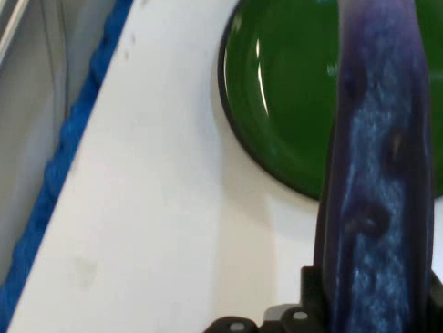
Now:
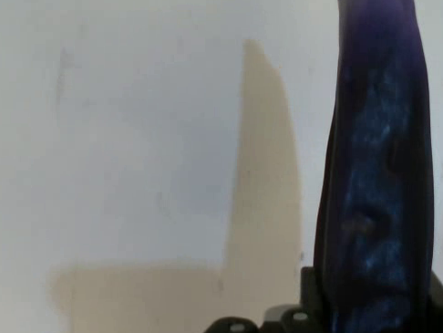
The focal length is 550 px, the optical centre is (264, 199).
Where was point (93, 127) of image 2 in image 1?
out of view
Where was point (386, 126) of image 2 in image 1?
moved
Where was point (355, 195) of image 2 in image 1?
moved
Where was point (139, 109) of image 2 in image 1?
out of view
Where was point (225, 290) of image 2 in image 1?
out of view
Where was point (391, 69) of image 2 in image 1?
moved
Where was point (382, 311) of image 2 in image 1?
moved
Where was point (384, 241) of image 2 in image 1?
moved
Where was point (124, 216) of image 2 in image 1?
out of view
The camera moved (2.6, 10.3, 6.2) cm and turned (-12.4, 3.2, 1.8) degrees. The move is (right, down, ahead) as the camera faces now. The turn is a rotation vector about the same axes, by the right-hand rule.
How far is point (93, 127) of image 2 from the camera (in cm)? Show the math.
Match in image 1: out of view, so can't triangulate
Estimated depth ≈ 33.8 cm
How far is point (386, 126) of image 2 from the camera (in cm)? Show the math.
Match in image 1: it moved, so can't triangulate
Estimated depth ≈ 15.9 cm
